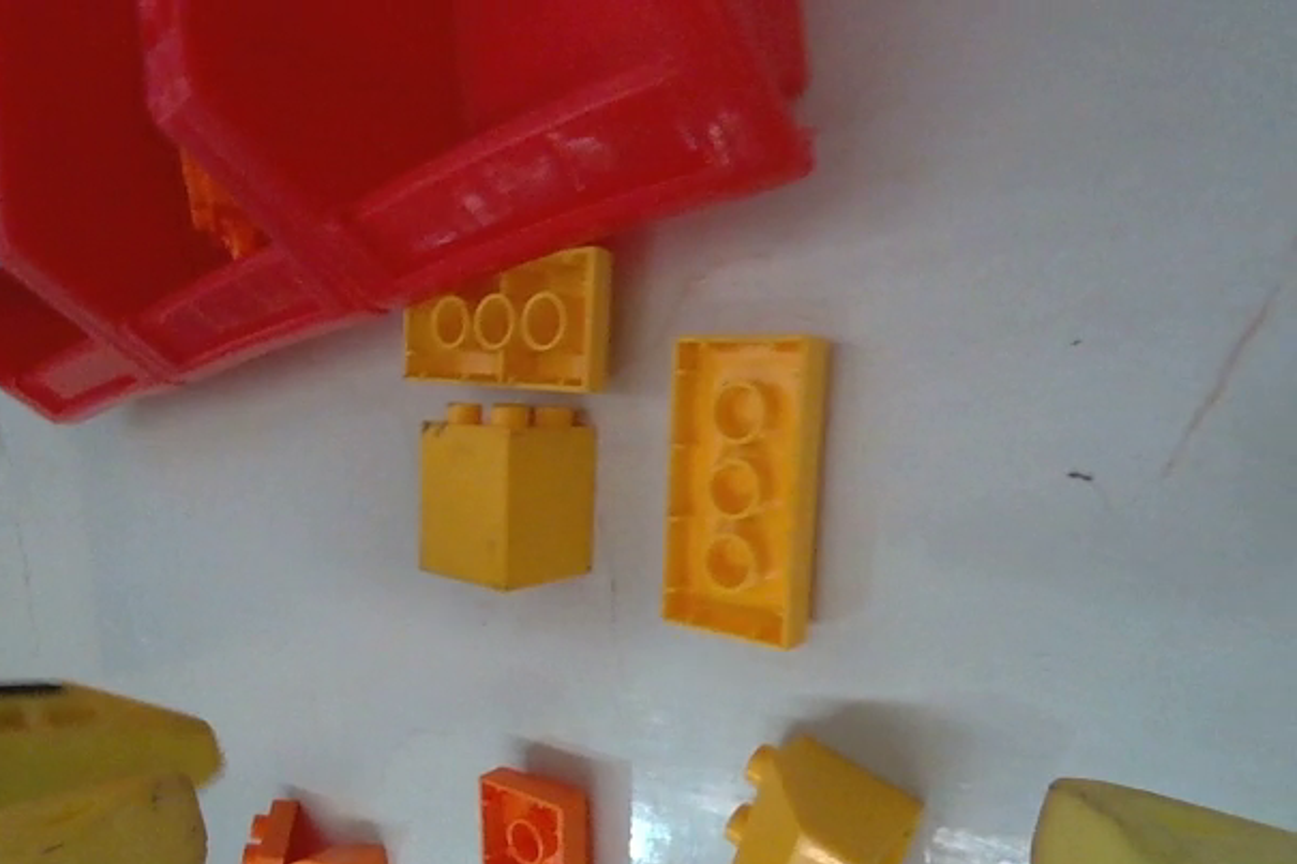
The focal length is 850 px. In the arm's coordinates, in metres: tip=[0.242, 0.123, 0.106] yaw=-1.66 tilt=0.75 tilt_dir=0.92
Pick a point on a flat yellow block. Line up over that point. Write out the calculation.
Flat yellow block: pixel (509, 318)
Where the gripper would land: (913, 648)
Gap right in the image ~ -0.096 m
Gap up in the image ~ 0.071 m
Image right, in the arm's axes = (cos(yaw), sin(yaw)) = (cos(-1.66), sin(-1.66)) = (-0.089, -0.996)
Image up, in the arm's axes = (-sin(yaw), cos(yaw)) = (0.996, -0.089)
Move = gap right * image right + gap up * image up = -0.096 * (-0.089, -0.996) + 0.071 * (0.996, -0.089) = (0.079, 0.089) m
Target = tip + move = (0.242, 0.123) + (0.079, 0.089) = (0.321, 0.212) m
Length of the move = sqrt(0.079**2 + 0.089**2) = 0.119 m
Lined up already (within 0.02 m)? 0.119 >= 0.02, so no
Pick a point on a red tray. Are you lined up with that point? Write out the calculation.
Red tray: pixel (569, 161)
Where the gripper would land: (913, 648)
Gap right in the image ~ -0.055 m
Gap up in the image ~ 0.095 m
Image right, in the arm's axes = (cos(yaw), sin(yaw)) = (cos(-1.66), sin(-1.66)) = (-0.089, -0.996)
Image up, in the arm's axes = (-sin(yaw), cos(yaw)) = (0.996, -0.089)
Move = gap right * image right + gap up * image up = -0.055 * (-0.089, -0.996) + 0.095 * (0.996, -0.089) = (0.100, 0.046) m
Target = tip + move = (0.242, 0.123) + (0.100, 0.046) = (0.342, 0.169) m
Length of the move = sqrt(0.100**2 + 0.046**2) = 0.110 m
Lined up (within 0.02 m)? 0.110 >= 0.02, so no
